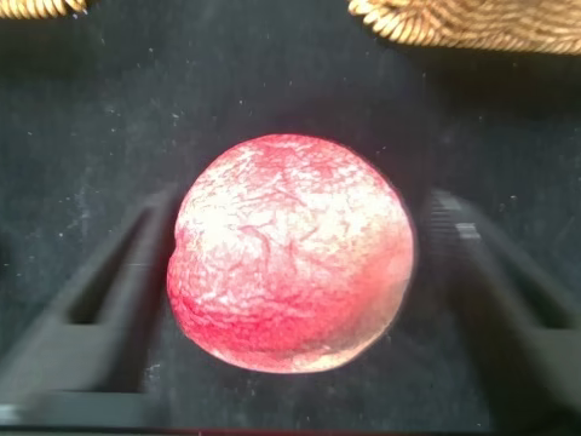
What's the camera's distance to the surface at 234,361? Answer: 96 millimeters.
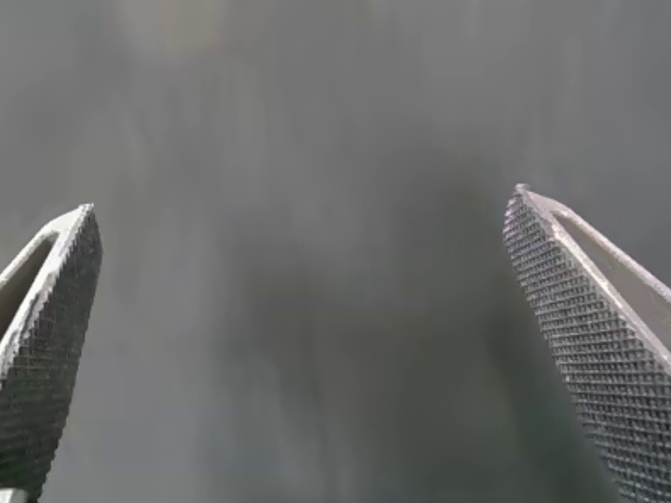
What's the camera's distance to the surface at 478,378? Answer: 207 millimeters.
